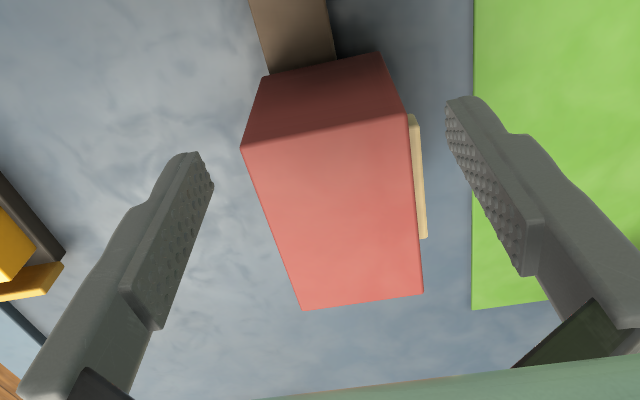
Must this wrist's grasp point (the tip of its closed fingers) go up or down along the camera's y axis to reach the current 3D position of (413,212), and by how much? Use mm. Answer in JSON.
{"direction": "down", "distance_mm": 24}

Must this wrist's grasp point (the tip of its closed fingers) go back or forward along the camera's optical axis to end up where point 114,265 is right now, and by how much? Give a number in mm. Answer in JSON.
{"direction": "back", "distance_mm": 42}

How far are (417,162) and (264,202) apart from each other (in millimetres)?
76

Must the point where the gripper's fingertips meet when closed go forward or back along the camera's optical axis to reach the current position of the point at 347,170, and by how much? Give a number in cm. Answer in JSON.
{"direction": "forward", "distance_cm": 3.8}

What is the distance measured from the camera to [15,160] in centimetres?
28.3

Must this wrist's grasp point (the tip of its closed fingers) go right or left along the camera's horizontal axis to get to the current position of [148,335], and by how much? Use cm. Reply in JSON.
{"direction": "left", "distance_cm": 4.1}

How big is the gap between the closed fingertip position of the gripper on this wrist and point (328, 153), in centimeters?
3.3

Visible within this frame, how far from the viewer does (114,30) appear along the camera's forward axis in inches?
9.13

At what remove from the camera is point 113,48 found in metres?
0.238

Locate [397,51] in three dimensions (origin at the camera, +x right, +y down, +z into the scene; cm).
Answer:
(4.6, -8.9, 24.0)

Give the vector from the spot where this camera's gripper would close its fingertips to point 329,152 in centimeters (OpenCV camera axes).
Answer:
(0.3, -0.2, 3.3)

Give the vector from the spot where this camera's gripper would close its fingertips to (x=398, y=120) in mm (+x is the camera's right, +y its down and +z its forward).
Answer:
(30, -14, 25)

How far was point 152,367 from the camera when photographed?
1.442 feet

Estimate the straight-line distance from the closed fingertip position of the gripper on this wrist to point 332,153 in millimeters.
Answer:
34

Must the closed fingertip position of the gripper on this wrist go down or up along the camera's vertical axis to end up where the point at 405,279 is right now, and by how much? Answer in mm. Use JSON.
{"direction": "down", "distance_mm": 60}

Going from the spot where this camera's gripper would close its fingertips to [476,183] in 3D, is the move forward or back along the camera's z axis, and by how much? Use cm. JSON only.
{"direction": "back", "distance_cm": 3.1}

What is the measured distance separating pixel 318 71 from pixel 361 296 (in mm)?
125

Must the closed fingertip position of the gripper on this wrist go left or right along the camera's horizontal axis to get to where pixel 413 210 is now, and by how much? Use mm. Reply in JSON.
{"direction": "right", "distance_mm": 43}

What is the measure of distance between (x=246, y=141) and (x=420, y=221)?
0.346 ft

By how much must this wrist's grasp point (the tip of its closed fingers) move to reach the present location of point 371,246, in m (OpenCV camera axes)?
(0.025, 0.041, 0.065)
